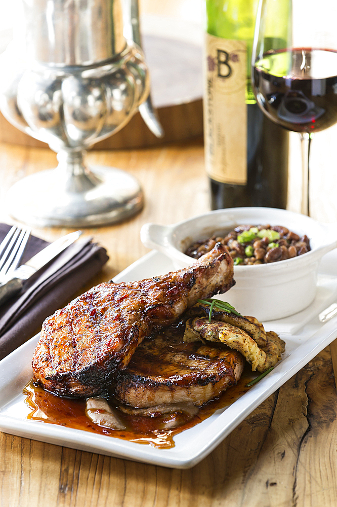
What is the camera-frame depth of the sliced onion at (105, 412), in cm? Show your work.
Edge pixels: (90, 397), (114, 429)
True span parallel to the image plane: about 2.7 cm
Span in the image = sqrt((114 - 90)^2 + (429 - 397)^2) = 40 px
Focal length: about 1550 px
Depth = focal length * true span / span in the image = 1550 * 2.7 / 40 = 104.6 cm
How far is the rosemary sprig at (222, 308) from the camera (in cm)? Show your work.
Edge pixels: (198, 299), (241, 315)
True span parallel to the image plane: about 3.4 cm
Span in the image = sqrt((241 - 198)^2 + (315 - 299)^2) = 46 px
Depth = focal length * true span / span in the image = 1550 * 3.4 / 46 = 114.6 cm
